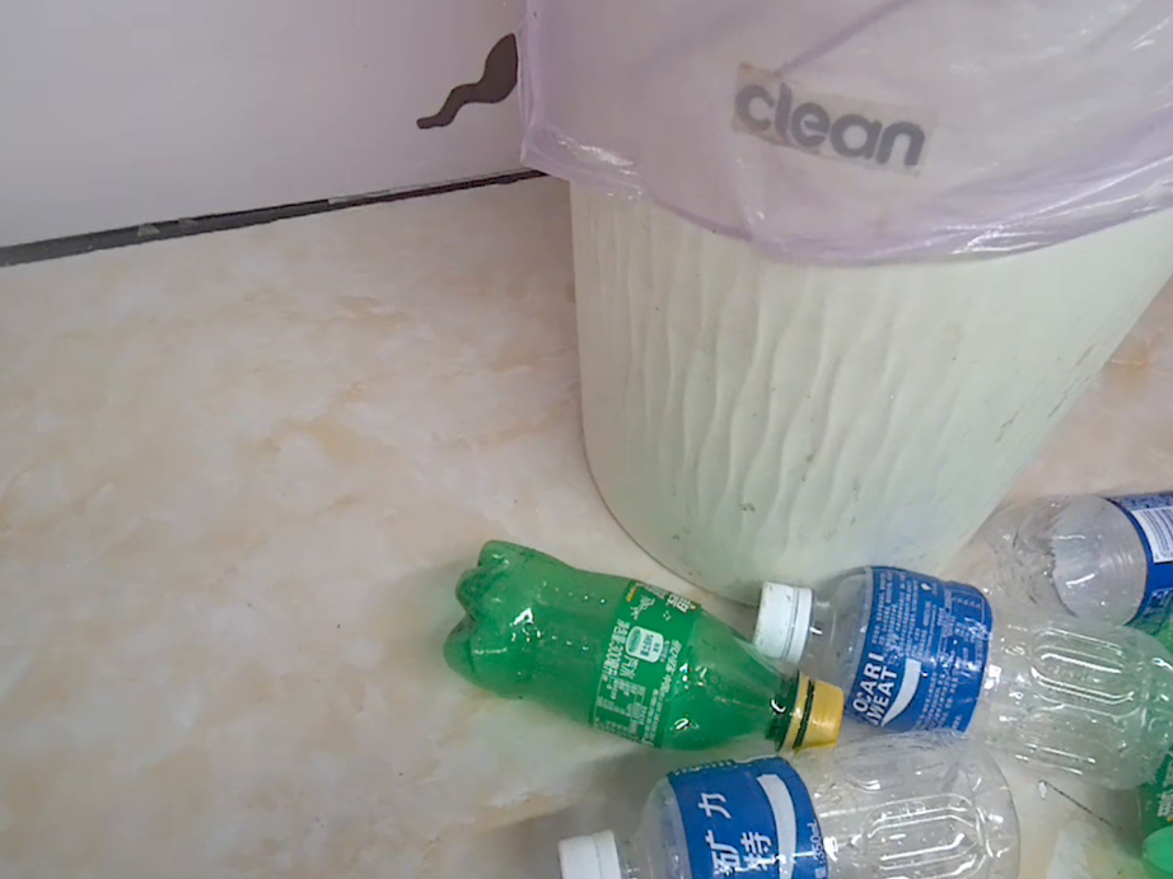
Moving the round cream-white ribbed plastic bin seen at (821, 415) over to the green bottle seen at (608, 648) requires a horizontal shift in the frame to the left.
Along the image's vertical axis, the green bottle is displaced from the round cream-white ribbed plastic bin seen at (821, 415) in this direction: down.
